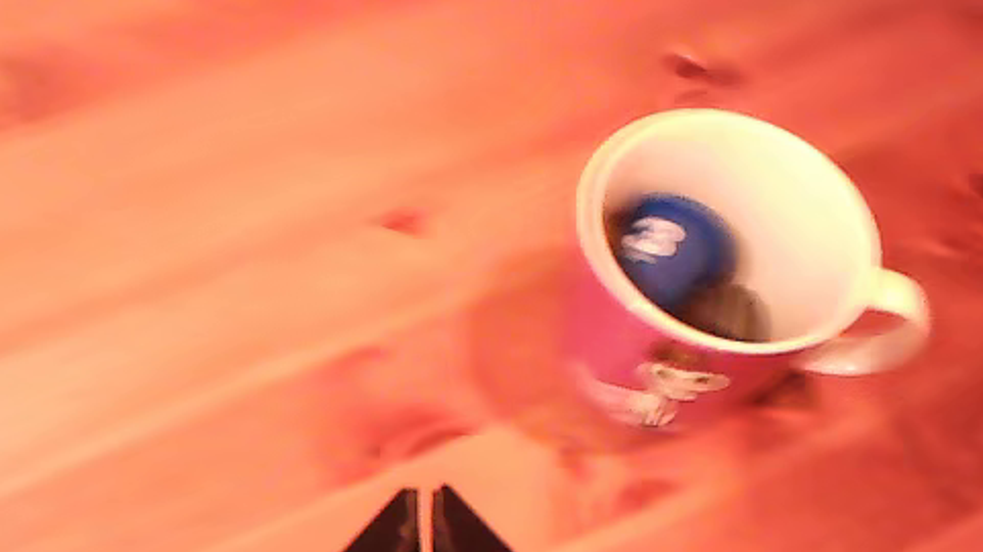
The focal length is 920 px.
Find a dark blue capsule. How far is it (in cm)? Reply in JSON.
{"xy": [673, 244], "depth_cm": 29.5}
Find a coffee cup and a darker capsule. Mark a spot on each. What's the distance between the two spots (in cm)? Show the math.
Coffee cup: at (812, 234), depth: about 28.1 cm
Darker capsule: at (728, 305), depth: about 30.1 cm
Offset across the image: about 2.8 cm
Depth offset = 30.1 - 28.1 = 2.0 cm
Total distance = sqrt(offset across the image^2 + depth offset^2) = sqrt(2.8^2 + 2.0^2) = 3.4 cm
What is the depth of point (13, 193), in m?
0.36
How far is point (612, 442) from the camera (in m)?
0.32
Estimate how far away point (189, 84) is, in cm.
38.8
